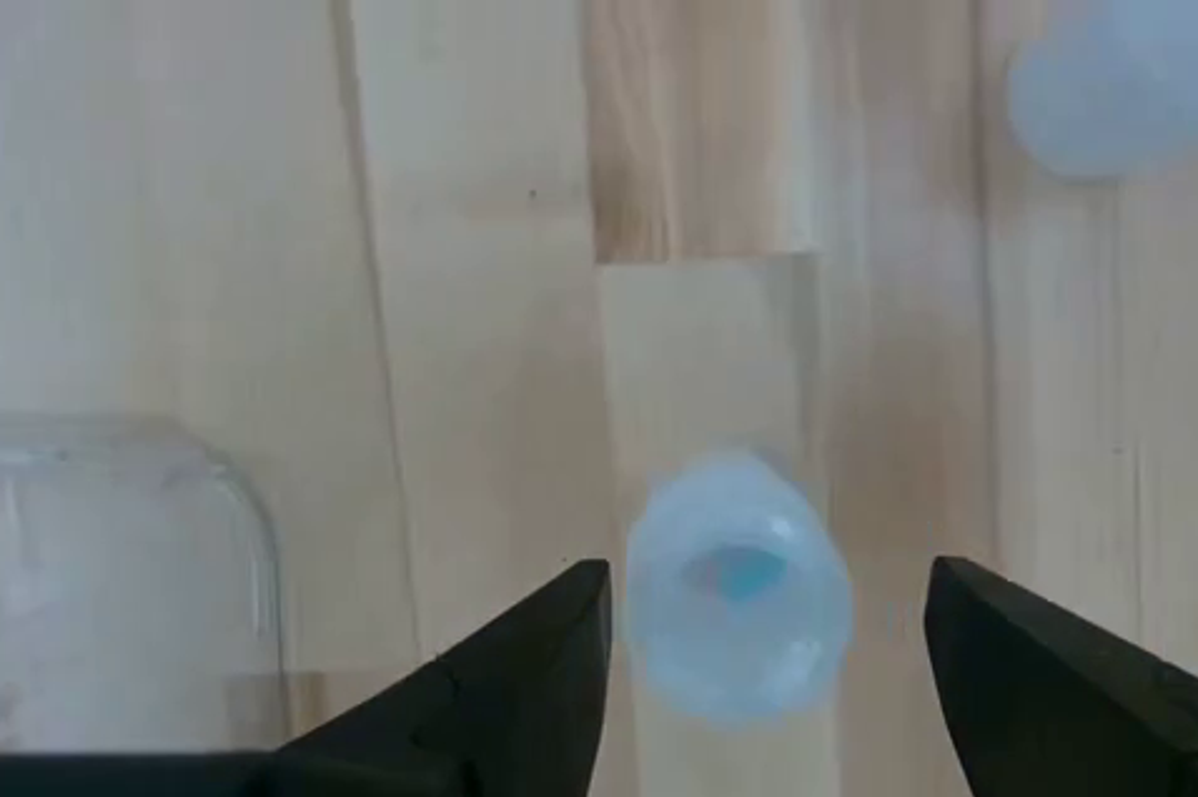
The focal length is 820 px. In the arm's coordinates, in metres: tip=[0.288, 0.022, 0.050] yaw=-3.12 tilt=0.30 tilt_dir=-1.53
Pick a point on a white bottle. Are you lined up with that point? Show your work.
White bottle: at (1146, 73)
Where the gripper would land: (746, 526)
Gap right in the picture ~ 0.061 m
Gap up in the picture ~ 0.078 m
Picture right, in the arm's axes = (cos(yaw), sin(yaw)) = (cos(-3.12), sin(-3.12)) = (-1.000, -0.022)
Picture up, in the arm's axes = (-sin(yaw), cos(yaw)) = (0.022, -1.000)
Move = gap right * picture right + gap up * picture up = 0.061 * (-1.000, -0.022) + 0.078 * (0.022, -1.000) = (-0.059, -0.079) m
Target = tip + move = (0.288, 0.022) + (-0.059, -0.079) = (0.229, -0.057) m
Length of the move = sqrt((-0.059)**2 + (-0.079)**2) = 0.099 m
Lined up (within 0.02 m)? 0.099 >= 0.02, so no
